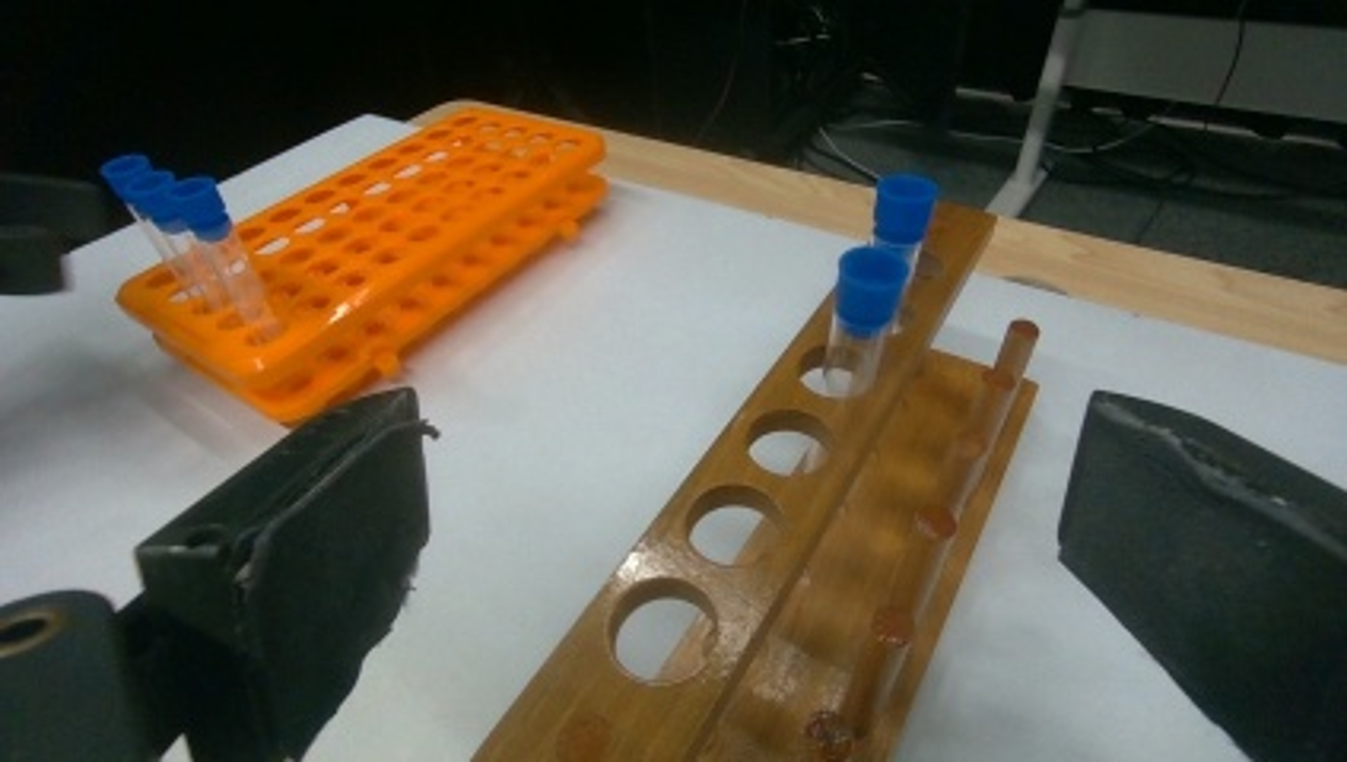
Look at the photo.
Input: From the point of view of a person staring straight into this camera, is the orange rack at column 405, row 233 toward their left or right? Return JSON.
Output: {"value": "right"}
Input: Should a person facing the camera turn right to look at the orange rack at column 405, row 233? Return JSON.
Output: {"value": "yes"}
